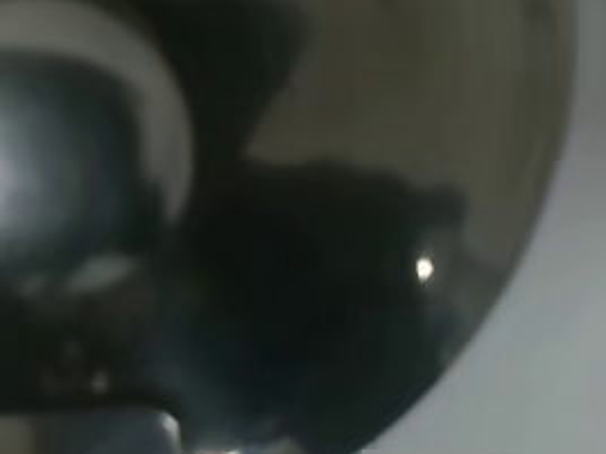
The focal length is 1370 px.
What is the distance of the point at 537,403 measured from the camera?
199mm

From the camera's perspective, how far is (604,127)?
0.622 feet

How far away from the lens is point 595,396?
0.199 m

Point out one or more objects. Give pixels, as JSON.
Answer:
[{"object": "knobbed lid", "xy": [44, 138]}]

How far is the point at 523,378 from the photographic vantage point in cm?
19.8

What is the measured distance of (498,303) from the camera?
195mm
